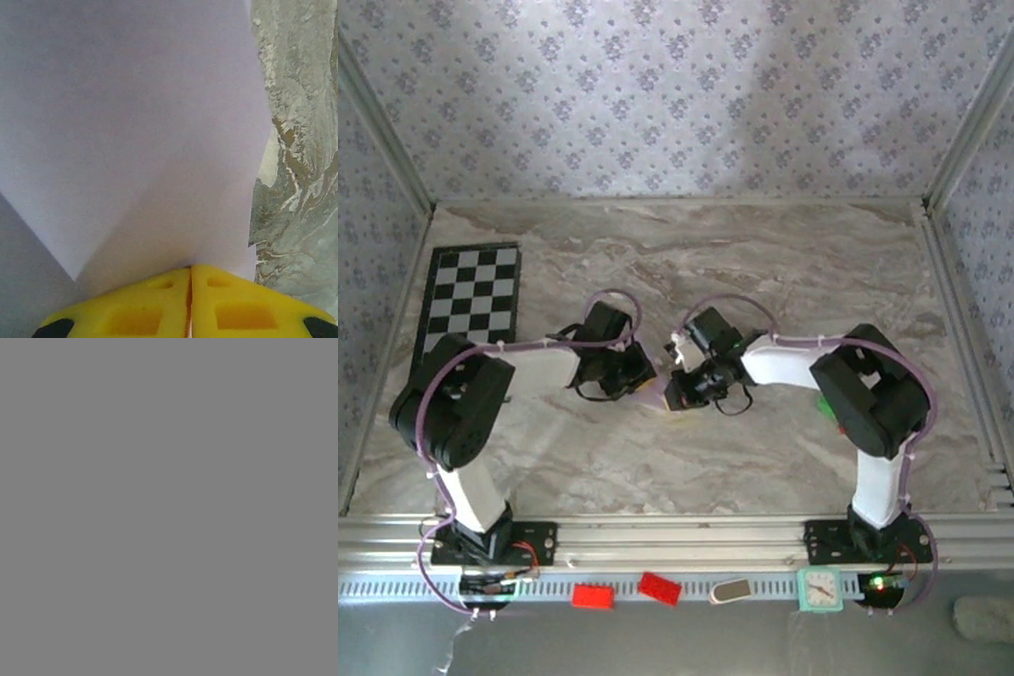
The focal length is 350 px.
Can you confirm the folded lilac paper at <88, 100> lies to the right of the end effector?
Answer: nope
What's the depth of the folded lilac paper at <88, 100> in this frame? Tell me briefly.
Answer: Looks like 5.9 cm.
